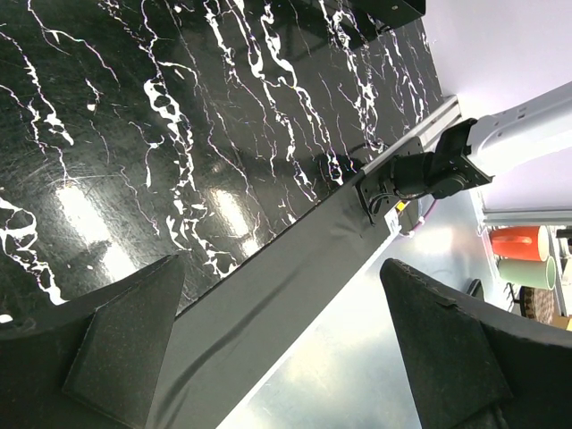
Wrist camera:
distance from camera to the surface at (300,206):
437 millimeters
the surface at (357,338) observed depth:
499 millimeters
distant one of the surface at (190,187), the surface at (510,28):
the surface at (510,28)
camera depth of the surface at (332,244):
469 millimeters
the surface at (430,239) z distance from camera:
644 millimeters
Euclidean distance the surface at (190,187) to the surface at (510,28):
638 millimeters
the surface at (288,300) depth estimate:
415 millimeters
range the surface at (357,338) to the surface at (430,239):
256 millimeters
